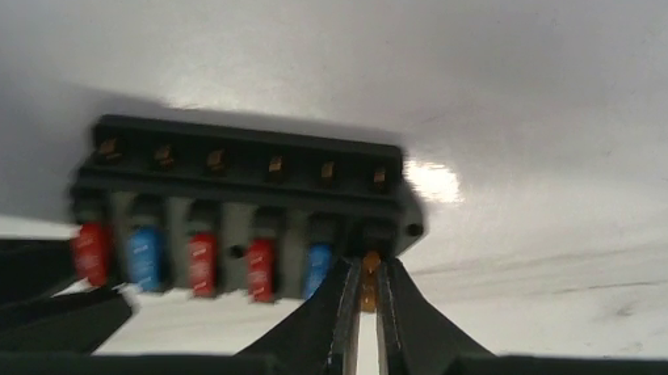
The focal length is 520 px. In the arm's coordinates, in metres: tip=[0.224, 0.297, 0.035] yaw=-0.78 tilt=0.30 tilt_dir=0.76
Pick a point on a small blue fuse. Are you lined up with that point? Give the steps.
Small blue fuse: pixel (145, 243)
Where the gripper would land: (358, 269)
Error right in the picture ≈ -0.056 m
Error up in the picture ≈ 0.013 m
Picture right, in the arm's axes = (cos(yaw), sin(yaw)) = (cos(-0.78), sin(-0.78)) = (0.711, -0.703)
Picture up, in the arm's axes = (-sin(yaw), cos(yaw)) = (0.703, 0.711)
Move = error right · picture right + error up · picture up = -0.056 · (0.711, -0.703) + 0.013 · (0.703, 0.711) = (-0.031, 0.049) m
Goal = tip + move = (0.224, 0.297) + (-0.031, 0.049) = (0.193, 0.346) m
Distance to move = √((-0.031)² + 0.049²) = 0.058 m
Lined up (within 0.02 m)? 0.058 ≥ 0.02, so no
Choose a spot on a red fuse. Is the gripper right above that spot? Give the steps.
Red fuse: pixel (261, 252)
Where the gripper would land: (358, 269)
Error right in the picture ≈ -0.025 m
Error up in the picture ≈ 0.010 m
Picture right, in the arm's axes = (cos(yaw), sin(yaw)) = (cos(-0.78), sin(-0.78)) = (0.711, -0.703)
Picture up, in the arm's axes = (-sin(yaw), cos(yaw)) = (0.703, 0.711)
Move = error right · picture right + error up · picture up = -0.025 · (0.711, -0.703) + 0.010 · (0.703, 0.711) = (-0.011, 0.025) m
Goal = tip + move = (0.224, 0.297) + (-0.011, 0.025) = (0.213, 0.322) m
Distance to move = √((-0.011)² + 0.025²) = 0.027 m
Lined up (within 0.02 m)? 0.027 ≥ 0.02, so no
